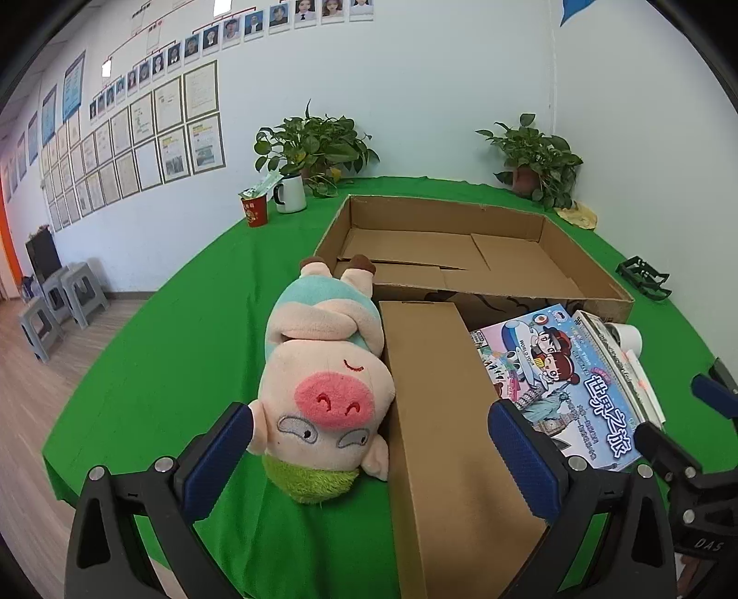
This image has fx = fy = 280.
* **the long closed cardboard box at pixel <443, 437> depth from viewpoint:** 15.1 centimetres.
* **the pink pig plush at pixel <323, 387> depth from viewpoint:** 14.5 centimetres.
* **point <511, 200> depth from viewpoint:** 93.6 centimetres.
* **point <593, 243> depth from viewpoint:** 63.2 centimetres.
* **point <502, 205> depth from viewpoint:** 84.9 centimetres.
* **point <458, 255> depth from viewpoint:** 47.4 centimetres.
